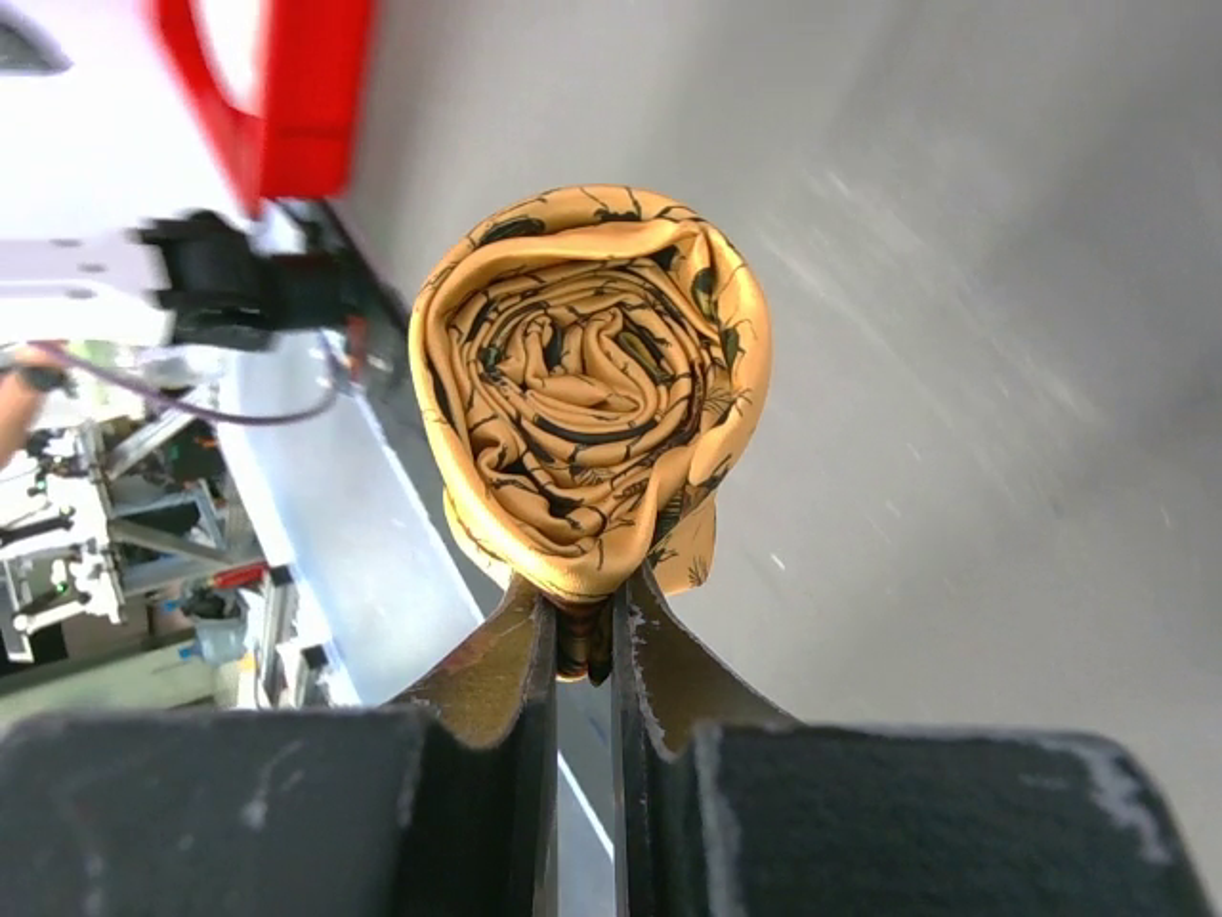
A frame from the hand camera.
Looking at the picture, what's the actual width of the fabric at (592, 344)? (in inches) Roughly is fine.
Around 2 in.
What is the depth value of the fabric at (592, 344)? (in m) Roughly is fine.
Around 0.13 m.
